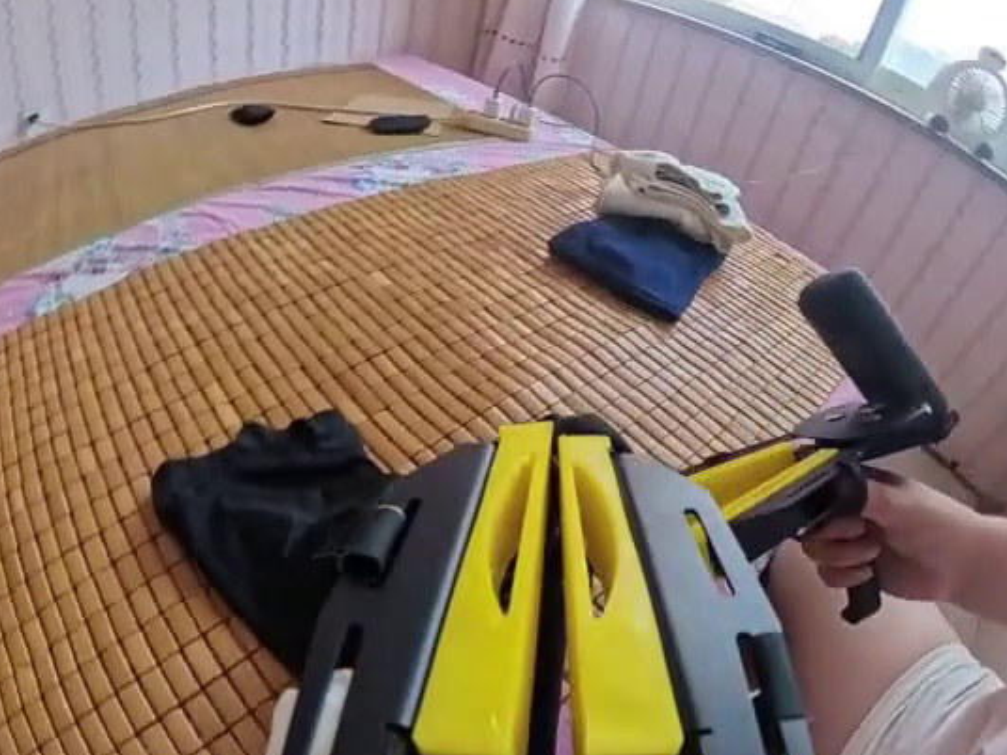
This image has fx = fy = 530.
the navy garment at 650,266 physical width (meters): 0.246
